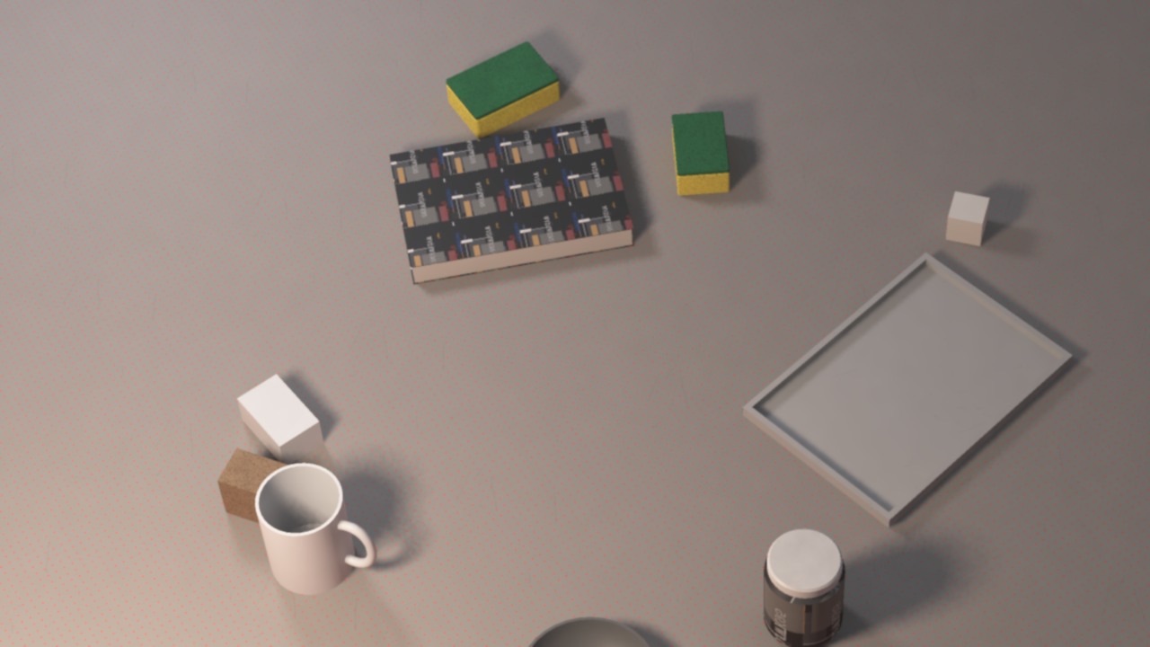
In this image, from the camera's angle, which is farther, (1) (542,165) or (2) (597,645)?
(1) (542,165)

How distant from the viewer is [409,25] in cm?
319.2

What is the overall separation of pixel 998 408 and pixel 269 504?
2.519 ft

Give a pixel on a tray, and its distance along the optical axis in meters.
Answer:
(906, 388), 2.821 meters

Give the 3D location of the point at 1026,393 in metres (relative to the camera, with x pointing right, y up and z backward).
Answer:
(0.474, -0.073, -2.795)

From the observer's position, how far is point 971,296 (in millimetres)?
2889

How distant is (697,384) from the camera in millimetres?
2842

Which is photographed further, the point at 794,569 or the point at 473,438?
the point at 473,438

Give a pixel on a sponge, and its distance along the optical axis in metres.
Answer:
[700,153], 2.991 metres

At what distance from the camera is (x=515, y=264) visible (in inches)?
116.30

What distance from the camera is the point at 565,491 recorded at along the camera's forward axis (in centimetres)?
276.6

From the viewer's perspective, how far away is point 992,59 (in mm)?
3110

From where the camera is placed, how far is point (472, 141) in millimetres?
3032

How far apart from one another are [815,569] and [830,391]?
1.015 feet

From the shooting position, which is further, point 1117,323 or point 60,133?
point 60,133

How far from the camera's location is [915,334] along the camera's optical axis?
2864 millimetres

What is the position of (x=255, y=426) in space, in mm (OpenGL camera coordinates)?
(-337, -109, -2810)

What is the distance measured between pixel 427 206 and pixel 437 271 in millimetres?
84

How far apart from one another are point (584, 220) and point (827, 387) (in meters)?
0.339
